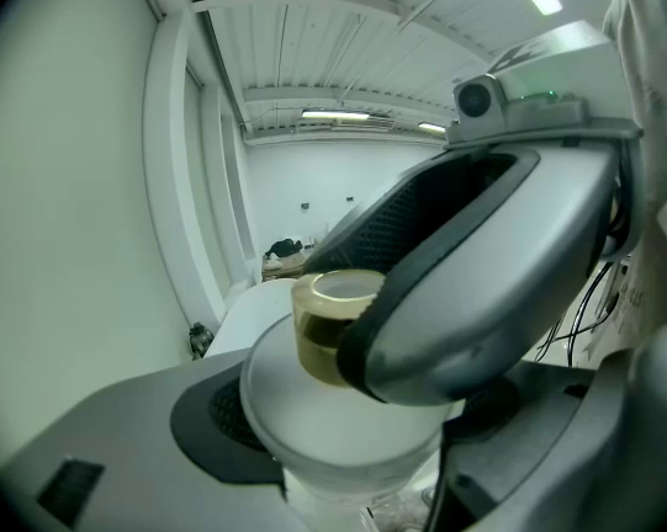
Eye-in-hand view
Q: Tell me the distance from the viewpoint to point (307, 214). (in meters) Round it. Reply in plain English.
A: 4.3 m or so.
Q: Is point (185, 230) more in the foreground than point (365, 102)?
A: yep
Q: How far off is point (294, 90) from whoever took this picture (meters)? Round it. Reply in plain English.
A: Estimated at 2.1 m.
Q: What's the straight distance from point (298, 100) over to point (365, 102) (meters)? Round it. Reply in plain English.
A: Estimated: 1.1 m.
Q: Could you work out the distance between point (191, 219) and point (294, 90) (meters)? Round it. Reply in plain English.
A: ~2.6 m
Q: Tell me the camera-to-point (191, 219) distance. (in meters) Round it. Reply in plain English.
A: 0.9 m from the camera.
